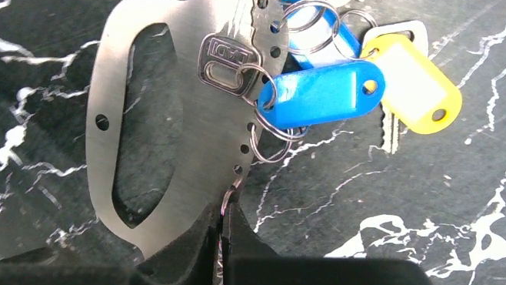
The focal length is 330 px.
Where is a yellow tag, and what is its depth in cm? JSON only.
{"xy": [422, 97], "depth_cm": 12.8}
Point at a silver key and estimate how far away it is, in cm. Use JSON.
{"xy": [414, 26], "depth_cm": 12.3}
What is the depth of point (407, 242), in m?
0.167
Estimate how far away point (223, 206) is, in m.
0.166
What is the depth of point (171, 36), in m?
0.138
